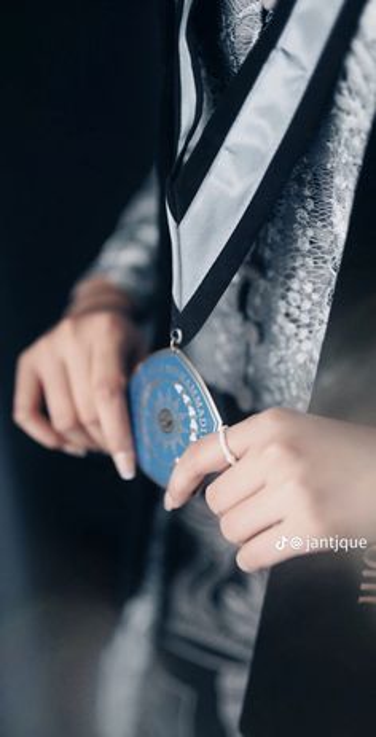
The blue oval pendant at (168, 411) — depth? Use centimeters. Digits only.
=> 60.0
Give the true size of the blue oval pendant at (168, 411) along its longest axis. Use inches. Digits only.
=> 3.0
